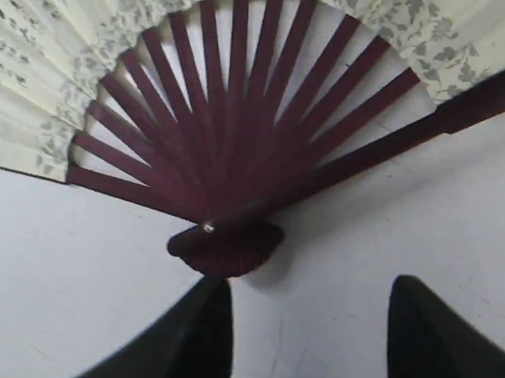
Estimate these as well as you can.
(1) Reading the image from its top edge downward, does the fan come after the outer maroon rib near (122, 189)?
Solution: no
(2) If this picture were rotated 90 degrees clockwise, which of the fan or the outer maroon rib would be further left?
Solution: the outer maroon rib
